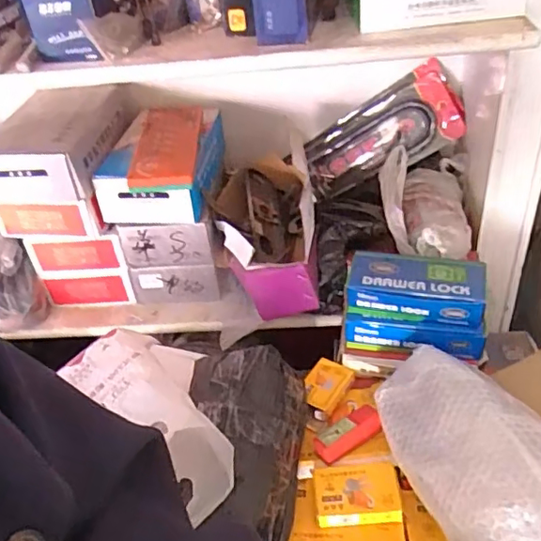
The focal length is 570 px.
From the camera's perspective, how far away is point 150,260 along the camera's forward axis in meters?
0.833

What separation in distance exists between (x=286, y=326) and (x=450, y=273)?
26.7cm

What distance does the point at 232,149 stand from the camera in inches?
36.84

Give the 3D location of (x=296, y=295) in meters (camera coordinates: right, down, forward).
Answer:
(0.033, 0.032, 0.730)

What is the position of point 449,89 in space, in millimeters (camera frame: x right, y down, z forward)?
(286, -289, 903)

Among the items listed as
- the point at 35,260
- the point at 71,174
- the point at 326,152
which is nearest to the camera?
the point at 71,174

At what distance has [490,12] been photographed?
64.6cm

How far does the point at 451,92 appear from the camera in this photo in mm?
901

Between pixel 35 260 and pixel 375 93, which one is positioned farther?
pixel 375 93

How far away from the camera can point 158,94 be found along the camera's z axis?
2.887 feet

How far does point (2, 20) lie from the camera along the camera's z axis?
25.66 inches

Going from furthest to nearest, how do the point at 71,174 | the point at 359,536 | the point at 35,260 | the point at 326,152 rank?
the point at 326,152 → the point at 35,260 → the point at 71,174 → the point at 359,536

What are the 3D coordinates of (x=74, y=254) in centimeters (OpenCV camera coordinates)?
(-28.8, -2.4, 83.3)

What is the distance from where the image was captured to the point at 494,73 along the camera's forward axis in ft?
2.950

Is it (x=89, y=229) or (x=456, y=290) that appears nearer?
(x=456, y=290)

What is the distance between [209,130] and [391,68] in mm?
299

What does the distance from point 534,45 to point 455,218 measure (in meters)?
0.267

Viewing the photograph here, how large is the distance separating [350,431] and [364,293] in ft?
0.562

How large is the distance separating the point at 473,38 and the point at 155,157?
0.412 m

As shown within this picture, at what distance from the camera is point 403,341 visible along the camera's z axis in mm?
740

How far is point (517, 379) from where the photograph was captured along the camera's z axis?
27.82 inches

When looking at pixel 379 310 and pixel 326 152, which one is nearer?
pixel 379 310

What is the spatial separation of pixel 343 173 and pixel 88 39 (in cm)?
47.6
